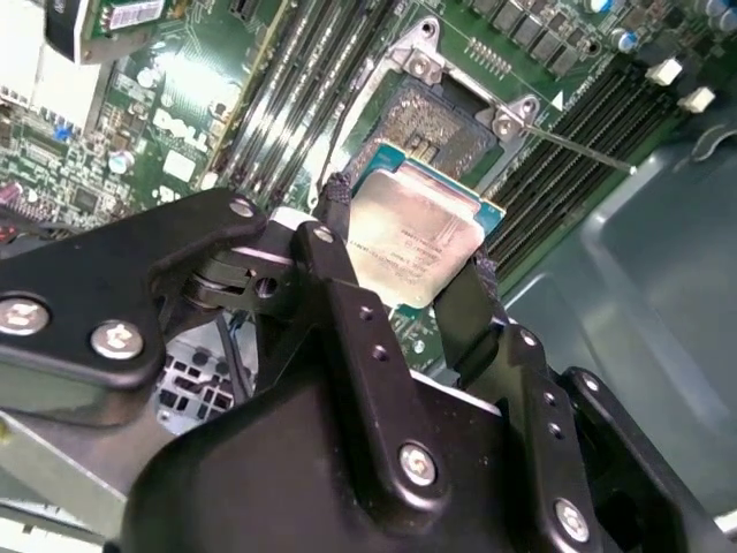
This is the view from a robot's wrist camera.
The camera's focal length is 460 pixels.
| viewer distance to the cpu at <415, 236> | 144 mm. |
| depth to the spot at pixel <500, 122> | 203 mm. |
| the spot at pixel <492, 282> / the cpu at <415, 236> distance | 28 mm. |
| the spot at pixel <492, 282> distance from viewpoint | 142 mm. |
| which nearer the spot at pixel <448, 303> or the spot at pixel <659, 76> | The spot at pixel <448, 303>. |
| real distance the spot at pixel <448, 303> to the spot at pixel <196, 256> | 88 mm. |
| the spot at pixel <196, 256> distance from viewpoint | 87 mm. |
